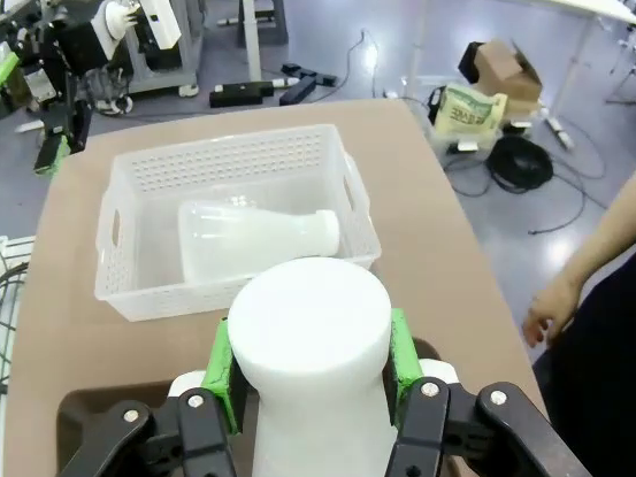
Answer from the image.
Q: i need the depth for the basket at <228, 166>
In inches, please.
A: 20.7 inches
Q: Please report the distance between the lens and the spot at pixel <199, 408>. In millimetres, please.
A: 99 millimetres
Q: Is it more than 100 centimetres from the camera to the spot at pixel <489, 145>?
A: yes
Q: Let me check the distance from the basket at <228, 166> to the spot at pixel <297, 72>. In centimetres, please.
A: 187.0 centimetres
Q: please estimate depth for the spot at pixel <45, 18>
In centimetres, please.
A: 26.7 centimetres
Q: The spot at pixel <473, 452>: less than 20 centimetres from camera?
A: yes
